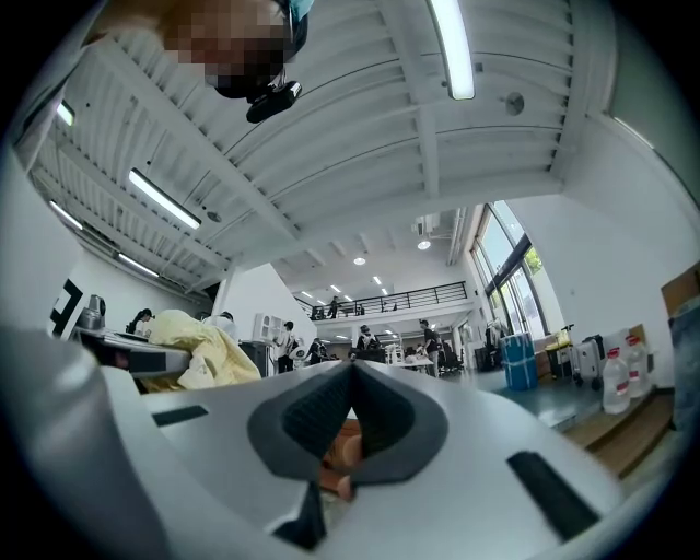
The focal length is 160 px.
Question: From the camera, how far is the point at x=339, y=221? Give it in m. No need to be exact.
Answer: 2.12 m

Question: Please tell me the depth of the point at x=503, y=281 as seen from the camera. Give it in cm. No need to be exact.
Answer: 386 cm

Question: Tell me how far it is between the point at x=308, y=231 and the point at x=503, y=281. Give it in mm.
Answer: 5296 mm

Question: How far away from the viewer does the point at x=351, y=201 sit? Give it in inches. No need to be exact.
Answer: 78 in

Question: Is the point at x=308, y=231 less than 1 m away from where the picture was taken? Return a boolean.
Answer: False

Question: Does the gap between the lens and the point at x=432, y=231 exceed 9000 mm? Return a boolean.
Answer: False

